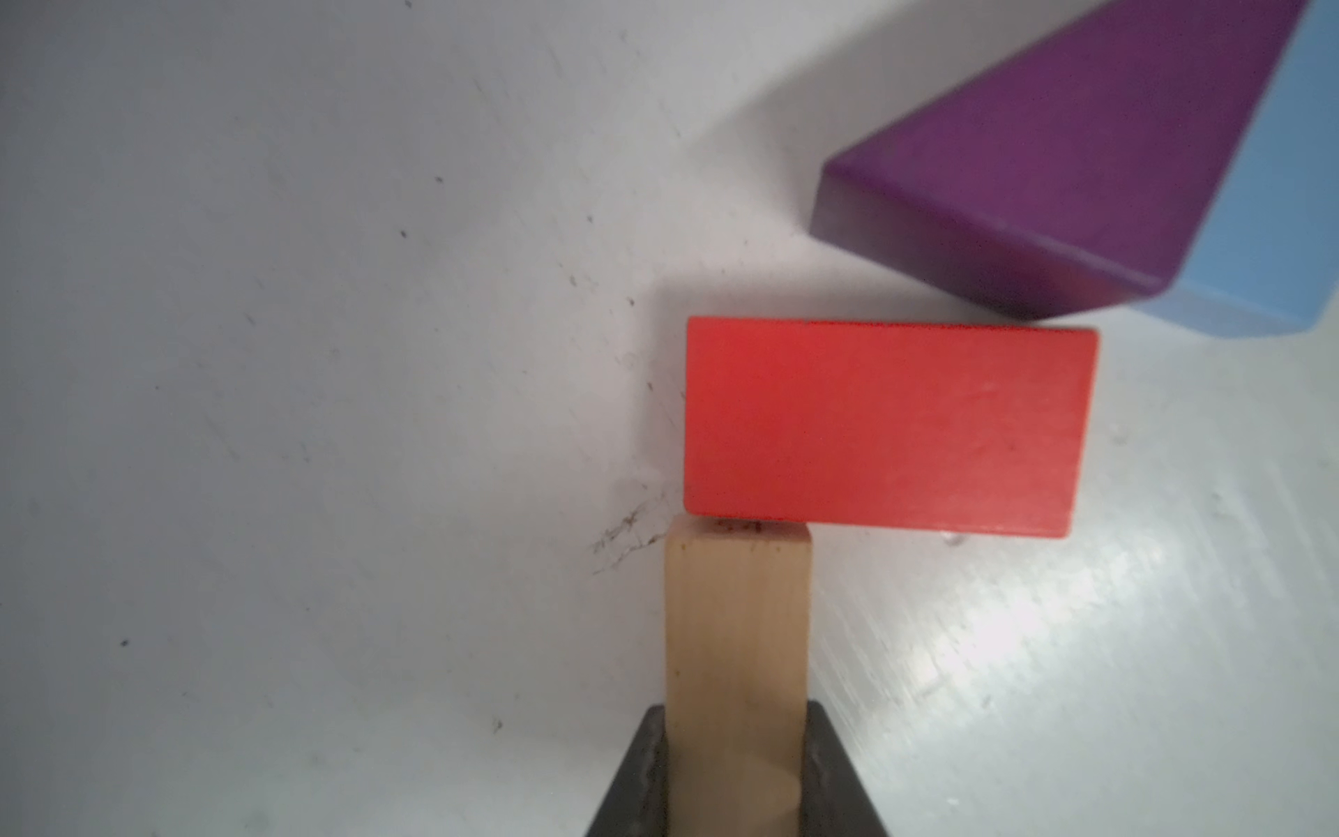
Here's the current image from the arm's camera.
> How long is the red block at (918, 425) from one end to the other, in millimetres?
55 mm or so.
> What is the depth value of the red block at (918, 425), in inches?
It's about 2.6 in away.
